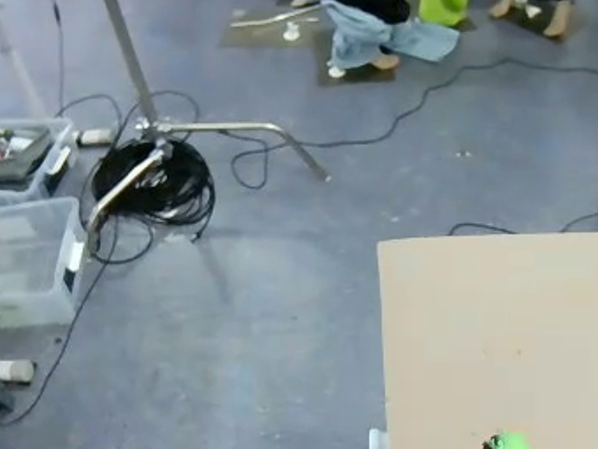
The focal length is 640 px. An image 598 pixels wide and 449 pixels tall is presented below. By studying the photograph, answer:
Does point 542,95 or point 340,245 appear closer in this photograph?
point 340,245

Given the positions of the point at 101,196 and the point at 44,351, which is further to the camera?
the point at 101,196

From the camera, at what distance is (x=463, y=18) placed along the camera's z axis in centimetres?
254.4

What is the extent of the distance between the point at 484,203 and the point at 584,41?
1.070 metres

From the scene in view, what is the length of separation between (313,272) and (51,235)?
0.833 m

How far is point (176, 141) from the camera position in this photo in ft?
6.863

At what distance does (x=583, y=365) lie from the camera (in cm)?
55.5

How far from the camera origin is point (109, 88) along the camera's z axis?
2.510 m

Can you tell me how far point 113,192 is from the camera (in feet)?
6.238

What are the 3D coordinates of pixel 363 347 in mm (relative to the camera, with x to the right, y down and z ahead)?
(164, 311, 1593)

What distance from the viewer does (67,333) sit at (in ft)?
5.668

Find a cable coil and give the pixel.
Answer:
(150, 184)

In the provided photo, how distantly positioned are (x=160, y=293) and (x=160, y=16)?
63.25 inches

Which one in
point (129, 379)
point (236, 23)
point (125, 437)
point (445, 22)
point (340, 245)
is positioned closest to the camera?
point (125, 437)

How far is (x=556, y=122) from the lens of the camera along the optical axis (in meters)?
2.082

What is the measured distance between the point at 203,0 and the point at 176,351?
1885 mm

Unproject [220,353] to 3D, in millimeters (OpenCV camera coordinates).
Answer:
(-204, 334, 1632)

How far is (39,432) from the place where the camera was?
152.7 cm
